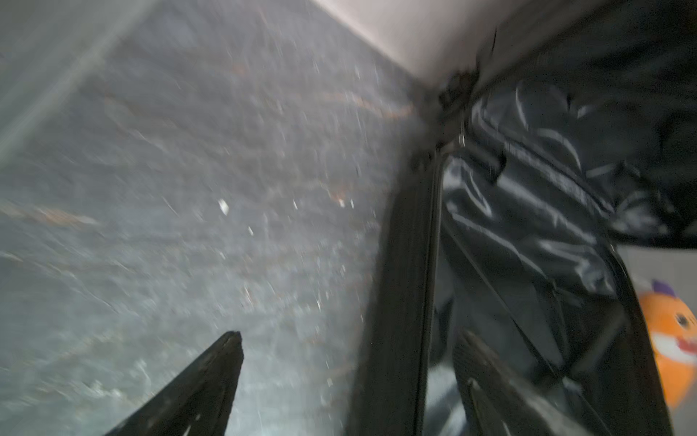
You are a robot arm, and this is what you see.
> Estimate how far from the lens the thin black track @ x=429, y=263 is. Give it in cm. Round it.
~22 cm
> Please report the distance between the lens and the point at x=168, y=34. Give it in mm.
~257 mm
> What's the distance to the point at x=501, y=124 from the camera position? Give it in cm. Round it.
~29 cm
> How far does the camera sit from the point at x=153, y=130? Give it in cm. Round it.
~23 cm
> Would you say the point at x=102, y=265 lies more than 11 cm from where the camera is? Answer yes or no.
Yes
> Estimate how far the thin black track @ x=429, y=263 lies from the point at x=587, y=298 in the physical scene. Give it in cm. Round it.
~38 cm
